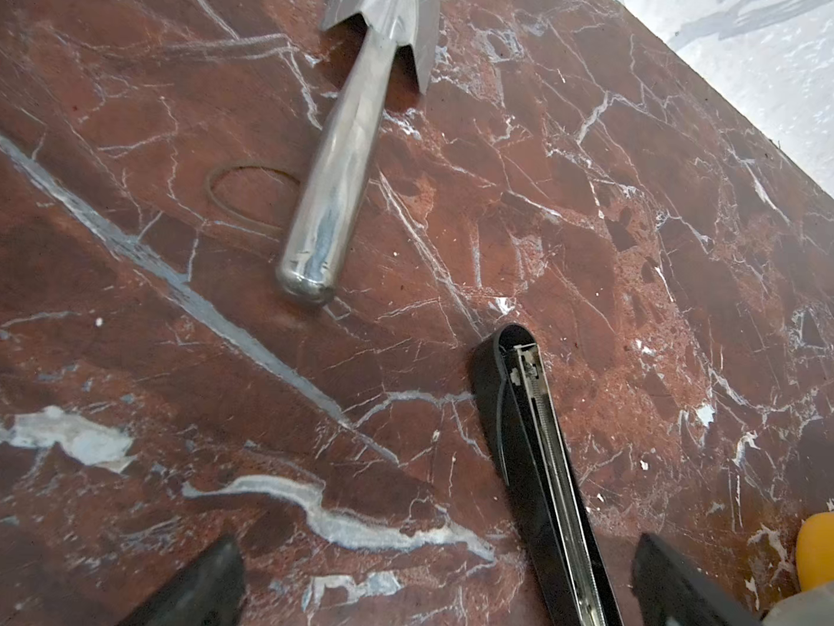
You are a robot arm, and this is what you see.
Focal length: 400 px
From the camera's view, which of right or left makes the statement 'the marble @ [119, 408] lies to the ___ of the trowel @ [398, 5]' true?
left

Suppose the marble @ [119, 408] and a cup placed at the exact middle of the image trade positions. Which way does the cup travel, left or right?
left

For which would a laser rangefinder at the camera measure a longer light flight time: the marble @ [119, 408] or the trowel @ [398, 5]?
the trowel

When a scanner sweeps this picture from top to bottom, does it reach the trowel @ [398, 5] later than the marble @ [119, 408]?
no

